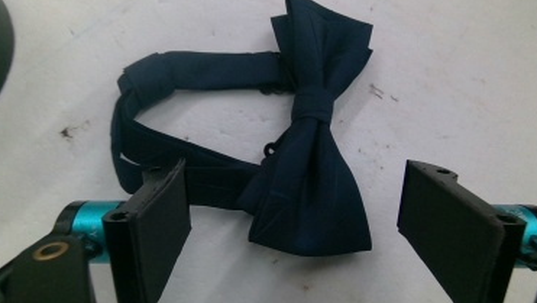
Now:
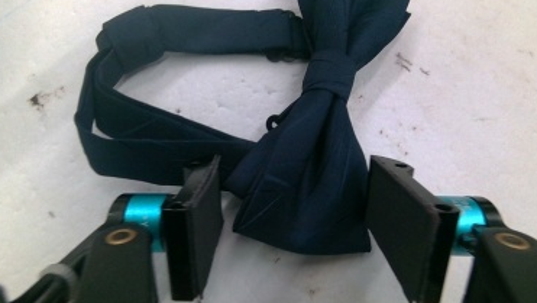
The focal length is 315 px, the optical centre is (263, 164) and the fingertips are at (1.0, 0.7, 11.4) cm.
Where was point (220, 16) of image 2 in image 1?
[221, 59]
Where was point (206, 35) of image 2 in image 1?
[209, 74]
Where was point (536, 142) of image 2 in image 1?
[491, 155]
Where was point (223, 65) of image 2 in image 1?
[223, 99]
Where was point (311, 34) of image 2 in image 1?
[293, 72]
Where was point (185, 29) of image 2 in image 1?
[192, 71]
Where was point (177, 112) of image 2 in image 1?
[186, 139]
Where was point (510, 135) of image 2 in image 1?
[469, 149]
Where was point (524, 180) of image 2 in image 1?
[483, 187]
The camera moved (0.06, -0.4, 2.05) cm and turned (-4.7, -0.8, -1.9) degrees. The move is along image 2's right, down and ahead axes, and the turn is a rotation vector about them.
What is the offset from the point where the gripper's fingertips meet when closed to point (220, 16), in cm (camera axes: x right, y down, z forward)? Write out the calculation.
In image 1: (221, 59)
Lens distortion: small
With the camera's turn undone = (221, 59) rotated by (4.7, 0.8, 1.9) degrees = (228, 28)
Parallax in y = 28 - 16 = 12 px
Pixels from centre = 28 - 164 = -136 px
Depth = (focal length * move down - pixels from centre * move ahead) / parallax = (315 * (-0.4) - (-136) * 2.05) / 12 = (-126 - (-278.8)) / 12 = 152.8 / 12 = 12.7 cm
Right of the camera = (x - centre x) * depth / focal length = (220 - 263) * 12.7 / 315 = -1.7 cm
Down from the camera = (y - centre y) * depth / focal length = (16 - 164) * 12.7 / 315 = -6.0 cm
From the fingertips = (right, down, depth) - fingertips = (-1.7, -6.0, 12.7) - (1.0, 0.7, 11.4) = (-2.7, -6.7, 1.3) cm
Between the fingers? no
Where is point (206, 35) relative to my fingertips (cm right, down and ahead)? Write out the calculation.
In image 1: (209, 74)
Lens distortion: small
With the camera's turn undone = (209, 74) rotated by (4.7, 0.8, 1.9) degrees = (216, 44)
Parallax in x = 216 - 206 = 10 px
Pixels from centre = 216 - 263 = -47 px
Depth = (focal length * move right - pixels from centre * move ahead) / parallax = (315 * 0.06 - (-47) * 2.05) / 10 = (18.9 - (-96.35)) / 10 = 115.25 / 10 = 11.5 cm
Right of the camera = (x - centre x) * depth / focal length = (206 - 263) * 11.5 / 315 = -2.1 cm
Down from the camera = (y - centre y) * depth / focal length = (35 - 164) * 11.5 / 315 = -4.7 cm
From the fingertips = (right, down, depth) - fingertips = (-2.1, -4.7, 11.5) - (1.0, 0.7, 11.4) = (-3.1, -5.4, 0.1) cm
Between the fingers? no
